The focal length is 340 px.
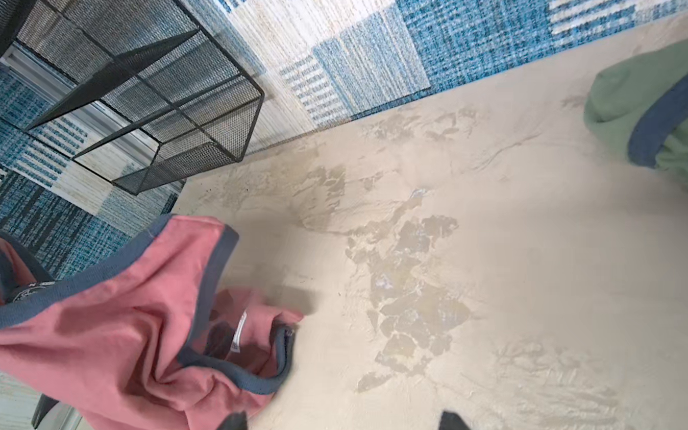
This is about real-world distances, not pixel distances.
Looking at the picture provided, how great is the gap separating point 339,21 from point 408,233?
0.870ft

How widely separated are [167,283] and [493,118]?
35.1cm

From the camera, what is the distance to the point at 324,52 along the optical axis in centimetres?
48.1

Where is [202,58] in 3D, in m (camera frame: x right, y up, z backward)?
(-0.211, 0.215, -0.528)

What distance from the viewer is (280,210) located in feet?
1.69

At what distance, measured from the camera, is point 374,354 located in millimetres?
307

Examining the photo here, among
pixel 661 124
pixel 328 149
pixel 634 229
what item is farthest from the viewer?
pixel 328 149

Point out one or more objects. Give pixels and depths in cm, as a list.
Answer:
- white label [237,334]: 37.0 cm

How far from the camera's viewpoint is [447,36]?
42.0 centimetres

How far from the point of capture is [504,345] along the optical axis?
9.94 inches

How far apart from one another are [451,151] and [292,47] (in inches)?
10.32

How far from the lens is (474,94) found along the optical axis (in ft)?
1.34

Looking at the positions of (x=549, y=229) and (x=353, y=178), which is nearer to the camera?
(x=549, y=229)

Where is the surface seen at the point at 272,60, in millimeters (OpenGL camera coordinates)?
(-103, 208, -513)

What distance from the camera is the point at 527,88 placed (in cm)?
36.9

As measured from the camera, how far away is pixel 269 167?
23.59 inches

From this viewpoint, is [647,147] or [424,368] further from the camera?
[424,368]

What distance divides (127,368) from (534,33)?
0.50m
